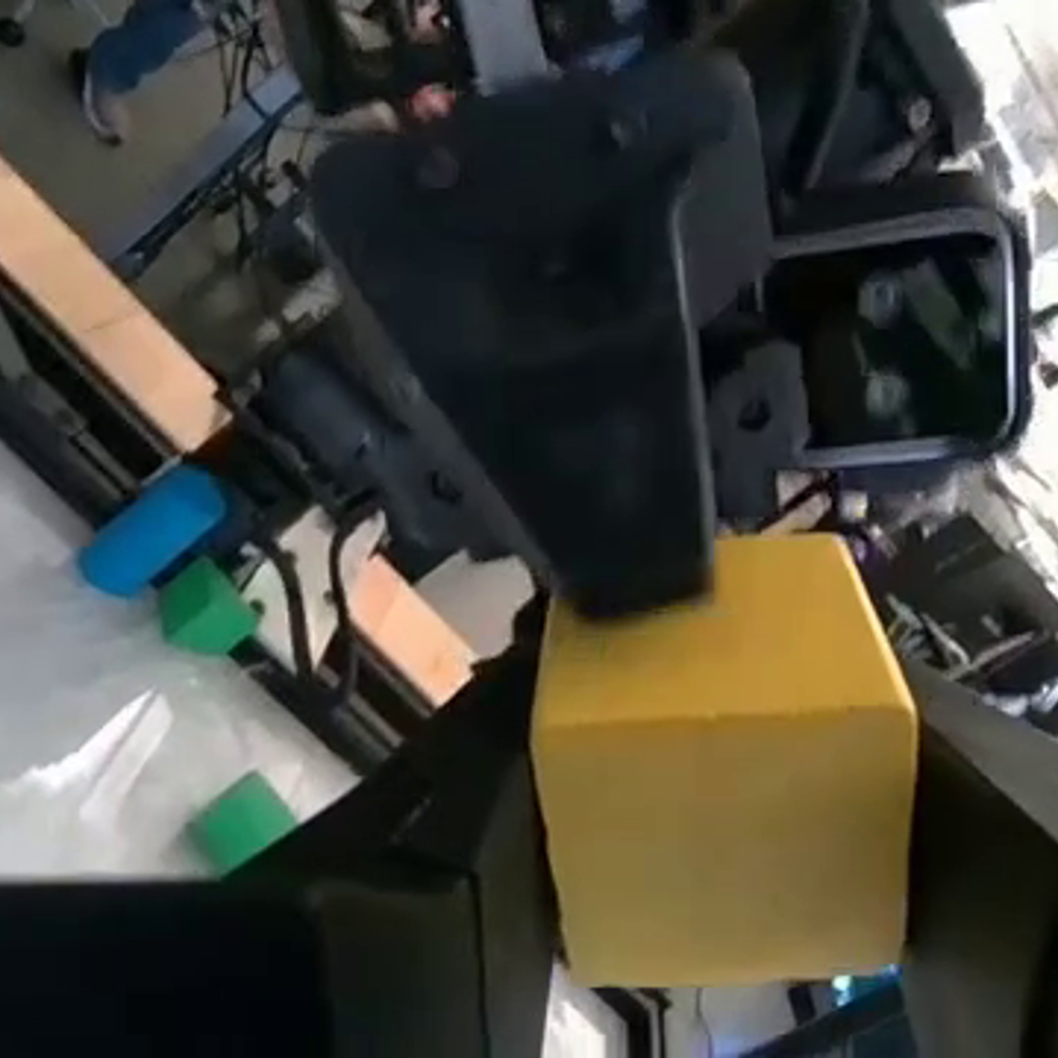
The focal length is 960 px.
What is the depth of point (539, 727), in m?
0.080
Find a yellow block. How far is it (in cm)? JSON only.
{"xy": [724, 718], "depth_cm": 7.9}
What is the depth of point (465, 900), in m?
0.061
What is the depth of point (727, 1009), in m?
2.631
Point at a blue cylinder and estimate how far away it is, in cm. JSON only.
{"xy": [174, 512], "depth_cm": 41.1}
